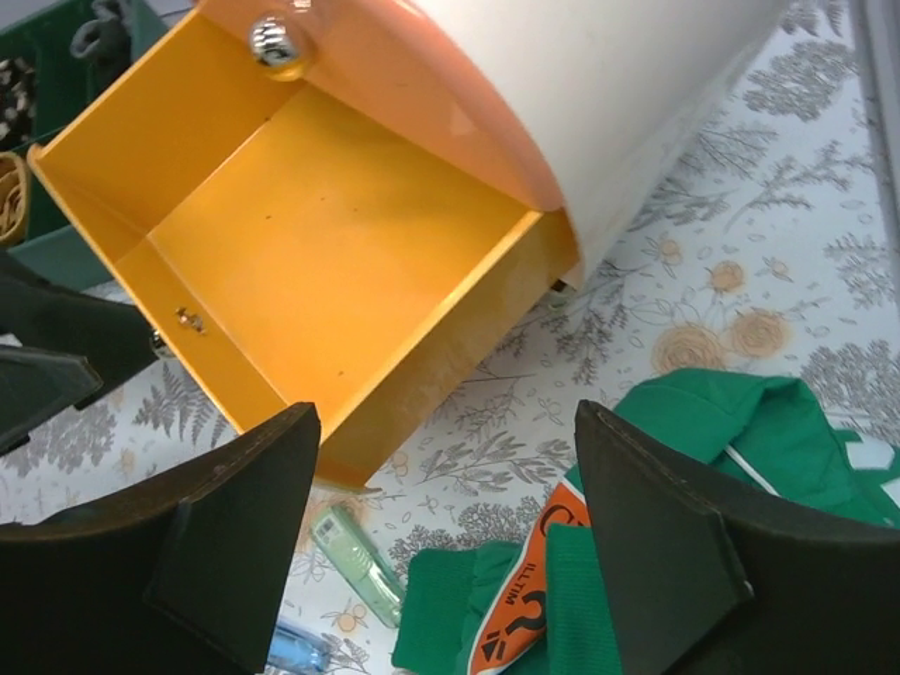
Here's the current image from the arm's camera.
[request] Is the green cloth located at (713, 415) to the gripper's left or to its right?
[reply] Easy: right.
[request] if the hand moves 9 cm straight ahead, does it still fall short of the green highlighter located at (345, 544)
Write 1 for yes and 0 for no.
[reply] 0
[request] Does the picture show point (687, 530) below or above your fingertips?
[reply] In the picture, point (687, 530) is below the fingertips.
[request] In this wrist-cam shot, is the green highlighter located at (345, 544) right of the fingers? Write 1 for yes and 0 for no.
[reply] 0
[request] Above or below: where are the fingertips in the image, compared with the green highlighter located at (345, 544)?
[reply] The fingertips appear above the green highlighter located at (345, 544) in the image.
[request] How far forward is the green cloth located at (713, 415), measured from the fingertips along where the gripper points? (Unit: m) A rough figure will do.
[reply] About 0.05 m along the axis.
